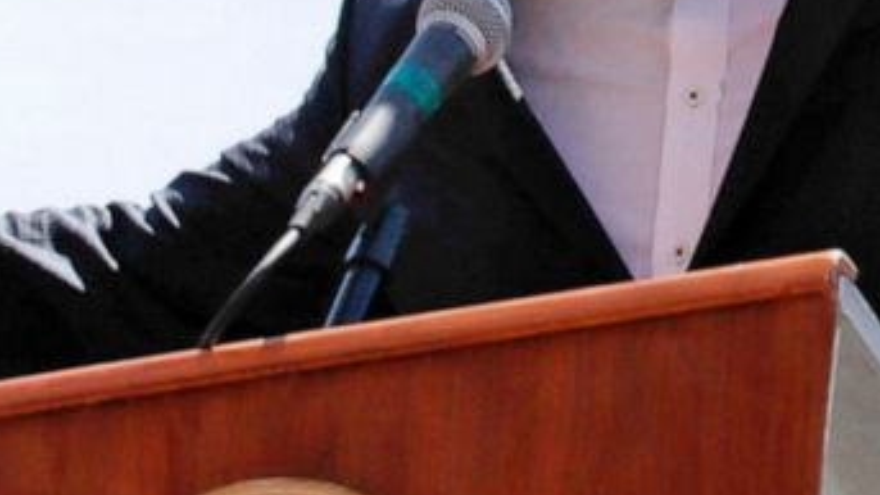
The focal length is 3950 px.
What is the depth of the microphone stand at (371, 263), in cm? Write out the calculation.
Endpoints: (395, 196), (340, 327)
Actual span ≈ 10.0 cm
Span in the image = √((395 - 340)² + (327 - 196)²) = 142 px
Depth = focal length · actual span / span in the image = 3950 · 10.0 / 142 = 278.2 cm
